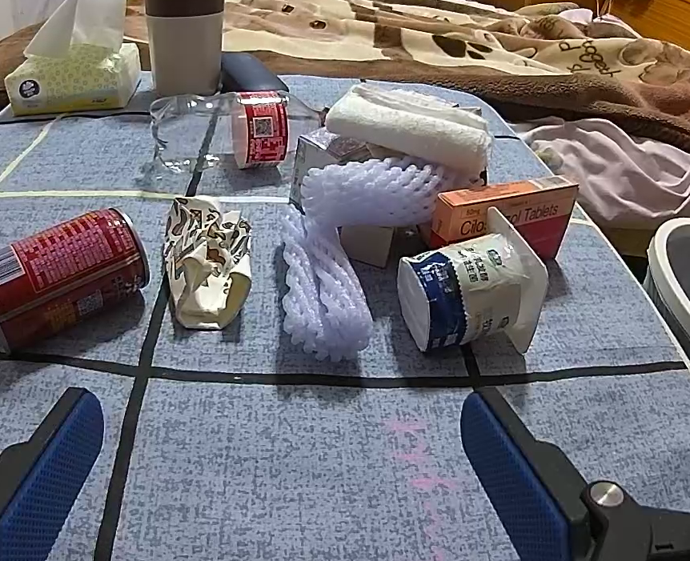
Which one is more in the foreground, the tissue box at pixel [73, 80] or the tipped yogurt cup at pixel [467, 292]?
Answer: tipped yogurt cup
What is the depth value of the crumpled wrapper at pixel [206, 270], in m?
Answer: 0.240
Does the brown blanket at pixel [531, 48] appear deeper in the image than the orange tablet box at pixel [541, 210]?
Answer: Yes.
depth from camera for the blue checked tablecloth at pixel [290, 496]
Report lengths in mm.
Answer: 180
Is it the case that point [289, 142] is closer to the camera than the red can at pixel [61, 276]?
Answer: No.
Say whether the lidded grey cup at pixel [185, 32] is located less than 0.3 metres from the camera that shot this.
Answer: No.
